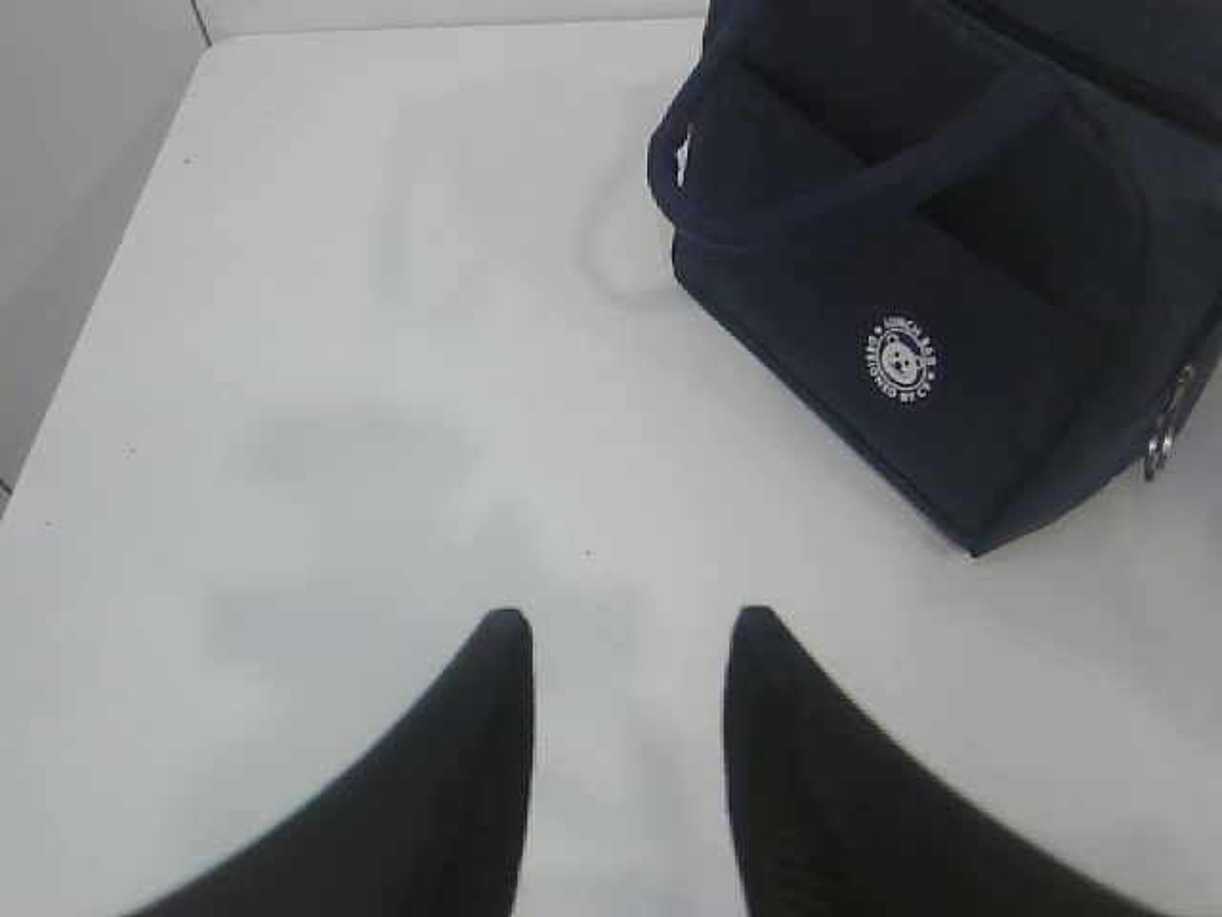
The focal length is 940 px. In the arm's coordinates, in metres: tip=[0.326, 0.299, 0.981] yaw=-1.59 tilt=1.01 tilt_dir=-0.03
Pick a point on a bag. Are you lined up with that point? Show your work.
Bag: at (953, 289)
Spot straight below the gripper: below the picture
Offset right in the picture ≈ 0.118 m
Offset up in the picture ≈ 0.195 m
Picture right, in the arm's axes = (cos(yaw), sin(yaw)) = (cos(-1.59), sin(-1.59)) = (-0.019, -1.000)
Picture up, in the arm's axes = (-sin(yaw), cos(yaw)) = (1.000, -0.019)
Move = offset right * picture right + offset up * picture up = 0.118 * (-0.019, -1.000) + 0.195 * (1.000, -0.019) = (0.193, -0.122) m
Goal = tip + move = (0.326, 0.299) + (0.193, -0.122) = (0.519, 0.177) m
Length of the move = sqrt(0.193^2 + (-0.122)^2) = 0.228 m
Lined up (within 0.02 m)? 0.228 >= 0.02, so no
